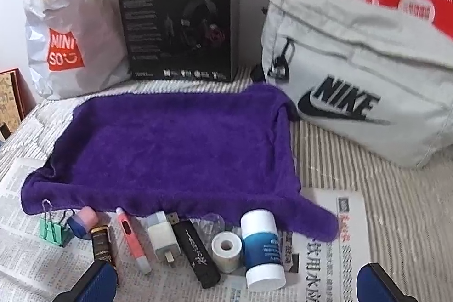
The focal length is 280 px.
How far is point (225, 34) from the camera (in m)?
0.45
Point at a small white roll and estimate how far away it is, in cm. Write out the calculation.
Location: (225, 246)
Edge pixels: (226, 231), (226, 273)
Size in the image = 273 − 231 = 42 px
Physical size ≈ 4.3 cm
Depth = focal length × physical size / size in the image = 280 × 4.3 / 42 = 28.7 cm
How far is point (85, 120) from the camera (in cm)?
40.8
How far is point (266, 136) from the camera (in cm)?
40.1
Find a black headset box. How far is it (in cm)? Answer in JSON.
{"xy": [179, 13], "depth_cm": 42.2}
